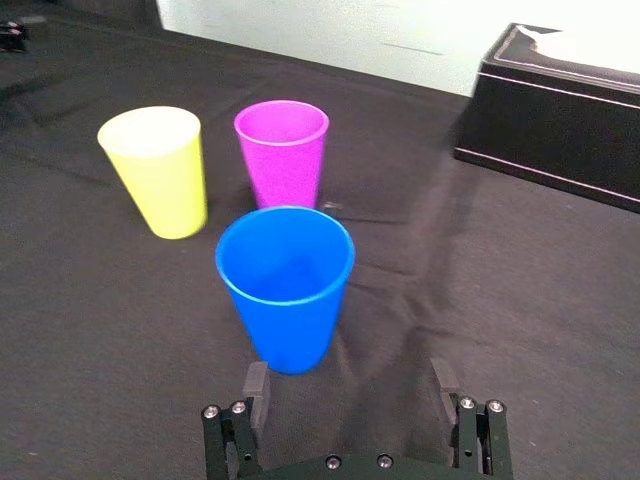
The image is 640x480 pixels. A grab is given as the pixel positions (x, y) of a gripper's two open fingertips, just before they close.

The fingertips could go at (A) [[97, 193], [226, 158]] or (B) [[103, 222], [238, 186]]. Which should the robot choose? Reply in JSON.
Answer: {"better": "A", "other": "slips"}

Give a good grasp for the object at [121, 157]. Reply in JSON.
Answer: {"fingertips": [[97, 180], [220, 152]]}

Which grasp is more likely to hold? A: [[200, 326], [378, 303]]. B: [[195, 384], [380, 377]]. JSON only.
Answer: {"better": "A", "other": "misses"}

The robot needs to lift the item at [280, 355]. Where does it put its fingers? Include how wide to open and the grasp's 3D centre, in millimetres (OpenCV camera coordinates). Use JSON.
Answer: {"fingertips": [[205, 294], [369, 281]], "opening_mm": 85, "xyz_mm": [-18, 22, 206]}

